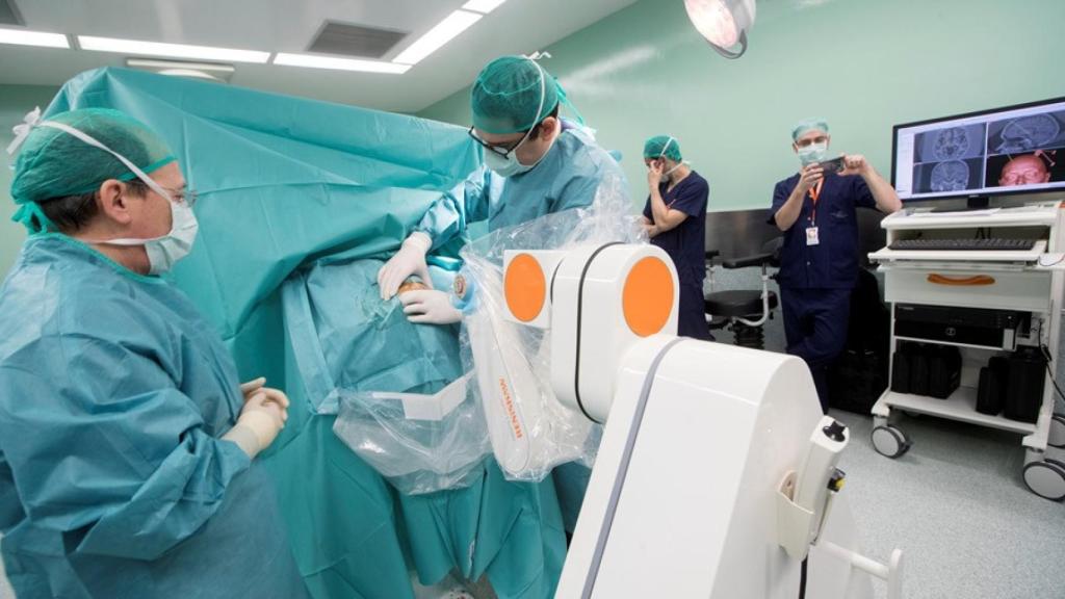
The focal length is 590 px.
Give the 3D distance separating the keyboard at 964,244 and the hair net at 79,159. 2.32 meters.
Which one is more in the foreground, the hair net at 79,159 or the keyboard? The hair net.
Work out how far the point at 30,179 is from the camera's viewpoint. 0.86 meters.
I need the actual distance from the point at 257,272 to the point at 849,61, not the on-screen one. 2.64 meters.
I'd like the distance from the camera to the point at 902,63. 2.46 meters.
What's the distance from my viewpoint to the point at 257,272? 1.12 meters.
